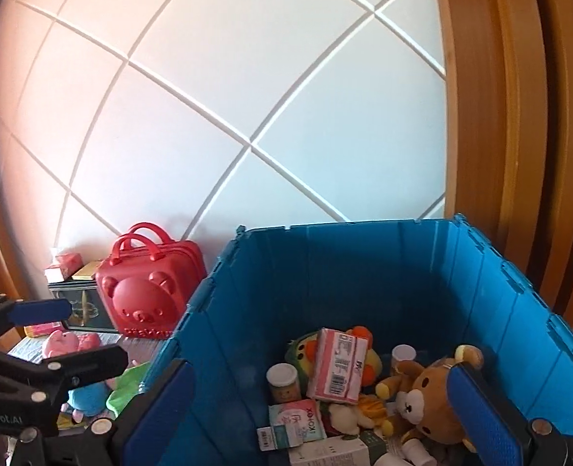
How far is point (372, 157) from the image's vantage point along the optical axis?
2.158ft

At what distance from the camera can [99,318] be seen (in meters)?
0.770

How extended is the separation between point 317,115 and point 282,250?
317mm

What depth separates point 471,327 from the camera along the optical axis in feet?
1.264

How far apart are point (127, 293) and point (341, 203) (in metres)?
0.563

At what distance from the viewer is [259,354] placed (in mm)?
466

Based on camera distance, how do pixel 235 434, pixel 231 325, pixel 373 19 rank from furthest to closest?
1. pixel 373 19
2. pixel 231 325
3. pixel 235 434

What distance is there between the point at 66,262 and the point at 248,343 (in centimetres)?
73.7

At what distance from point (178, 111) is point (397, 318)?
68.5 centimetres

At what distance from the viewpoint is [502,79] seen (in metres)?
0.442

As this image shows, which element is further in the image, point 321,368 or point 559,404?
point 321,368

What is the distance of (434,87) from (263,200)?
0.488 metres

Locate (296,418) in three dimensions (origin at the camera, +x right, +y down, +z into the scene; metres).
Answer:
(0.010, 0.292, 0.418)

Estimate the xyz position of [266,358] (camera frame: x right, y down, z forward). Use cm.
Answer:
(-3.8, 21.6, 49.6)

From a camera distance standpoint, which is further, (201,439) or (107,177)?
(107,177)

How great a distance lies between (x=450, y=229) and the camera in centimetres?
49.0

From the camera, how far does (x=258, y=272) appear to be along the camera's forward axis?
0.542 metres

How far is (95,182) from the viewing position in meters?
0.753

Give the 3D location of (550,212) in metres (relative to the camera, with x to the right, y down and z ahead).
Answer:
(0.595, -0.075, 0.496)

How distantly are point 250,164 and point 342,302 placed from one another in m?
0.374

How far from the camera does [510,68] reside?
0.416m

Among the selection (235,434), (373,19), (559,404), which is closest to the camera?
(559,404)
